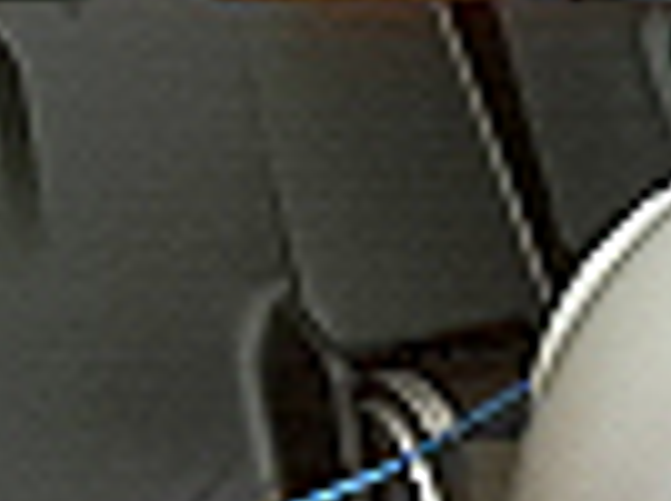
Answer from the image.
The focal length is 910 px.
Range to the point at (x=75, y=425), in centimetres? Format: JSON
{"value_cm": 44.6}
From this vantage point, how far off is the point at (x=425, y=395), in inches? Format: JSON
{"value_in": 17.4}
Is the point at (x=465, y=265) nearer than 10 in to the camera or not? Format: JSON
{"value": false}
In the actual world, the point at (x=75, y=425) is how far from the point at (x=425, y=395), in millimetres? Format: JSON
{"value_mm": 170}
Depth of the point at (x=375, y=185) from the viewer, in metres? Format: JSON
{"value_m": 0.579}
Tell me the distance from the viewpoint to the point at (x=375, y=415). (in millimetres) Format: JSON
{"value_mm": 445}
